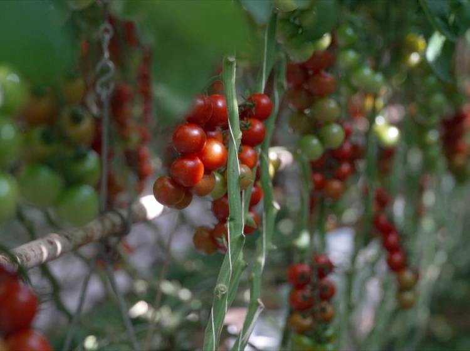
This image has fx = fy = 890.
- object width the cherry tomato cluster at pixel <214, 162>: 2.9 inches
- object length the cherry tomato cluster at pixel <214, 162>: 5.3 inches
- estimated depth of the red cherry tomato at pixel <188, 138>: 30.0 inches
